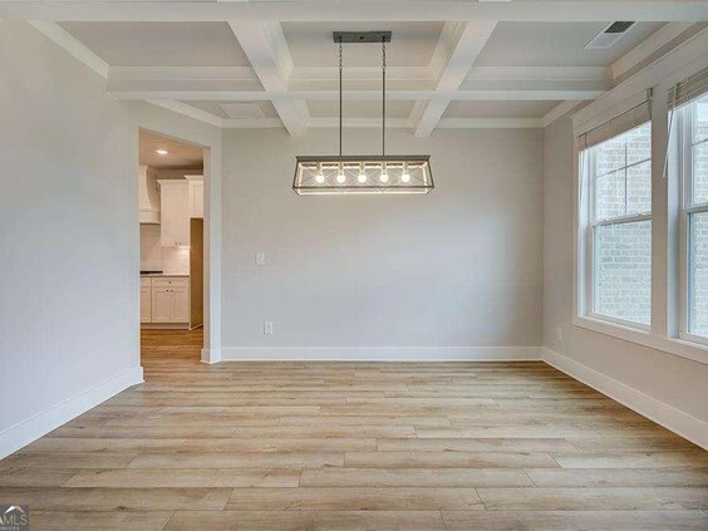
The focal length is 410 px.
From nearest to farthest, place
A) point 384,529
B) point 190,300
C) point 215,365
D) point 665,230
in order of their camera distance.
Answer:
point 384,529 → point 665,230 → point 215,365 → point 190,300

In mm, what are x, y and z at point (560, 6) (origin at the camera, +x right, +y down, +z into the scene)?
(1170, -1465, 2348)

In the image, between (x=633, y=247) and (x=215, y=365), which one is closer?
(x=633, y=247)

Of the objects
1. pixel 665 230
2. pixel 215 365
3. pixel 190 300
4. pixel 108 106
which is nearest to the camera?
pixel 665 230

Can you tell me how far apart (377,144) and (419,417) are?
3052mm

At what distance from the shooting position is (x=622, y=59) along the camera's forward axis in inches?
133

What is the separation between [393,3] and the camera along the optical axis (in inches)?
91.5

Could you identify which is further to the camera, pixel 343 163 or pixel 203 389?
pixel 203 389

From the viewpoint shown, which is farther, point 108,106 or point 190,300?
point 190,300

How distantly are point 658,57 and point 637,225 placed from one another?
1.24 metres

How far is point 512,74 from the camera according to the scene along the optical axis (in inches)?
139

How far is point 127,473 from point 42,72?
2.66 metres

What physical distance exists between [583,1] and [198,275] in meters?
6.55

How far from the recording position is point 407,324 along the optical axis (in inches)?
190

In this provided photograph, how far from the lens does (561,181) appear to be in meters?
4.40

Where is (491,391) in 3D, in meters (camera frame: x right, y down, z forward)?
(1.23, 1.12, 3.70)

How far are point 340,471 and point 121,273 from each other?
8.92 feet

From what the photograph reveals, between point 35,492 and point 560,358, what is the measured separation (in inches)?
176

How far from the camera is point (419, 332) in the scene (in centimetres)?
483

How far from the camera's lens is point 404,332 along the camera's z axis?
4838 millimetres

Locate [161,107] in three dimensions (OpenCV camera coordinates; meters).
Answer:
(-1.93, -1.58, 4.13)

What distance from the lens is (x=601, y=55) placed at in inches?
131

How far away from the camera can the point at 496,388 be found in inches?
148
